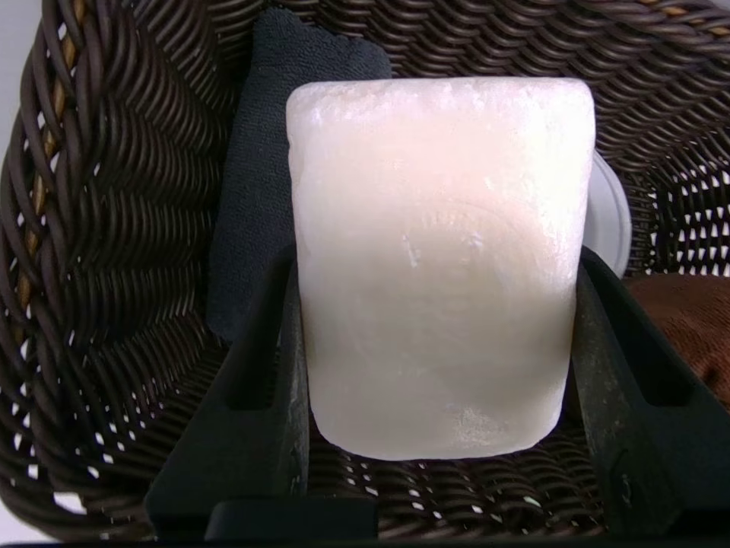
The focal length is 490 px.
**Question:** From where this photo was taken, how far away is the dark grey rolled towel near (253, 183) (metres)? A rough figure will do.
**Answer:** 0.18 m

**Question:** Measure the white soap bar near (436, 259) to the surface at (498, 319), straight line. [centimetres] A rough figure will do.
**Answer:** 2 cm

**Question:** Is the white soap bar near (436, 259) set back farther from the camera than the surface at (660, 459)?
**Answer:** yes

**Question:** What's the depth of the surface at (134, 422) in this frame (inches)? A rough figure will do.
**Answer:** 6 in

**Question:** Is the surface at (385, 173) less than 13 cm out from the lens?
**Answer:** yes

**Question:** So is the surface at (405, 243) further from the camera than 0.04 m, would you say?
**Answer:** yes

